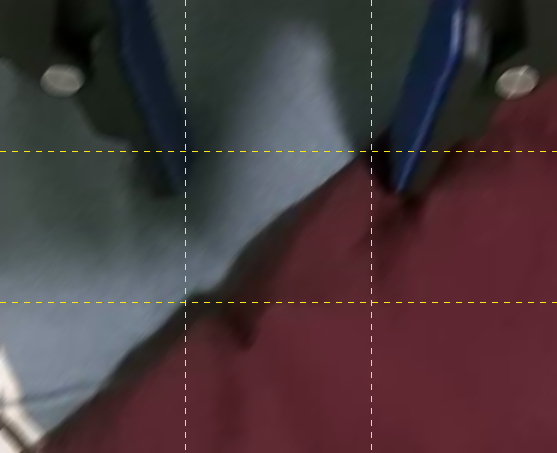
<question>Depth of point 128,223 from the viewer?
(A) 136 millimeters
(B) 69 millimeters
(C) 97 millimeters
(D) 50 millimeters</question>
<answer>(A) 136 millimeters</answer>
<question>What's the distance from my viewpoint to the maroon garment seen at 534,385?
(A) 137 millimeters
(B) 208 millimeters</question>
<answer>(A) 137 millimeters</answer>
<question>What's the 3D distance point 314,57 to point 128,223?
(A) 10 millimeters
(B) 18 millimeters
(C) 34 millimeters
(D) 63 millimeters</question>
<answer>(D) 63 millimeters</answer>
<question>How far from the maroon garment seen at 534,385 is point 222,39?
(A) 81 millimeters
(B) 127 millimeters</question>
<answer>(B) 127 millimeters</answer>
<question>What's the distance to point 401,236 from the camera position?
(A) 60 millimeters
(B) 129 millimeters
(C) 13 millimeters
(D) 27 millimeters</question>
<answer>(B) 129 millimeters</answer>
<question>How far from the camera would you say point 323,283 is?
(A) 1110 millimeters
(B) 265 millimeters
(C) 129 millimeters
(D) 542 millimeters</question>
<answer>(C) 129 millimeters</answer>
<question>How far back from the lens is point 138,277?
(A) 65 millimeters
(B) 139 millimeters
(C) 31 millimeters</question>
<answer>(B) 139 millimeters</answer>
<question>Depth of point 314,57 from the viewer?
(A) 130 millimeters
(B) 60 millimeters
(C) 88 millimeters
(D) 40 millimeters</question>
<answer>(A) 130 millimeters</answer>
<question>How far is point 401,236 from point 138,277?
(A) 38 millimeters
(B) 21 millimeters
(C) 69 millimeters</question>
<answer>(C) 69 millimeters</answer>
